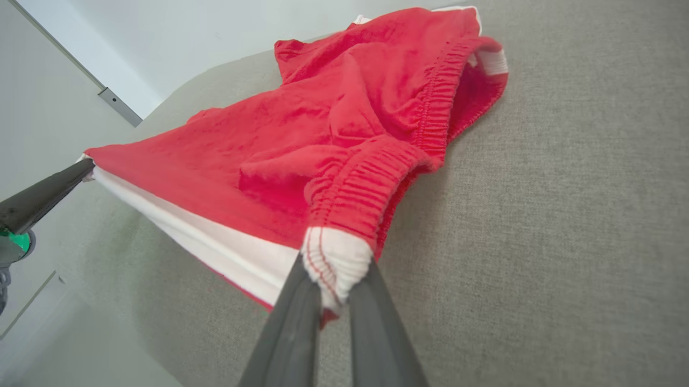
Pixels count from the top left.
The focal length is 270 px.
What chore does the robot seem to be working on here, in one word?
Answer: Folding
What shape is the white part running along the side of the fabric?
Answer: A long, narrow strip
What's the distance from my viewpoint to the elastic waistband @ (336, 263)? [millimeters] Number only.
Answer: 76
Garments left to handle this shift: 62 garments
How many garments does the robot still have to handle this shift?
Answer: The robot still has 62 garments to handle this shift.
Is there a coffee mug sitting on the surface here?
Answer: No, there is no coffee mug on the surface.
